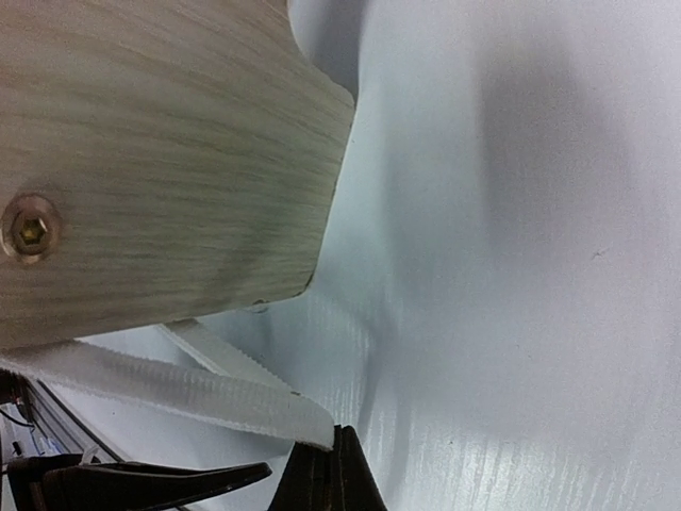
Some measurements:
How far must I translate sideways so my jaws align with the bolt at [31, 228]? I need it in inches. Roughly is fine. left by 2
In its own camera frame, must the tool tip rise or drop to point straight at the end board at [161, 139]? up
In this camera frame, is the bolt at [31, 228] above or below where the gripper is pointing, i.e. should it move up or down? up
